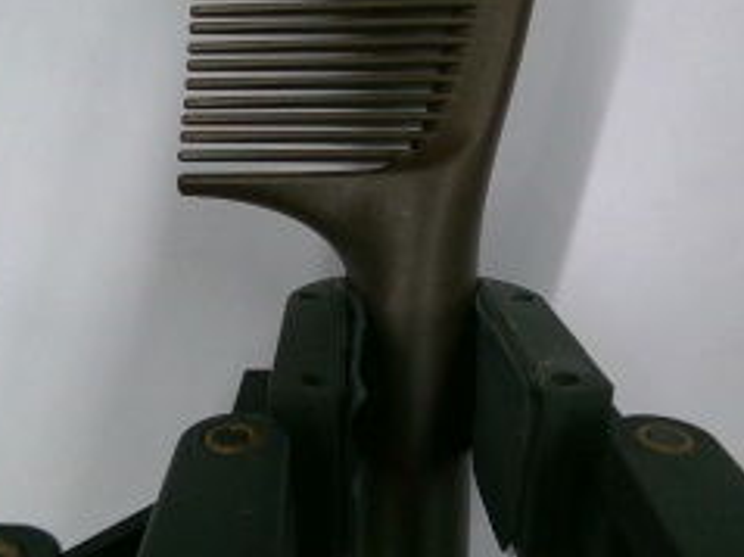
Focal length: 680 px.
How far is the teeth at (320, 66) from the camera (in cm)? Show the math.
Real span ≈ 4.0 cm
Opposite edges: (188, 66), (456, 66)
Span in the image = 456 − 188 = 268 px
Distance from the camera = focal length × real span / span in the image = 680 × 4.0 / 268 = 10.1 cm
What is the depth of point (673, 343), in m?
0.132
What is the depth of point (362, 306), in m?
0.100
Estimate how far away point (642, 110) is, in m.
0.135
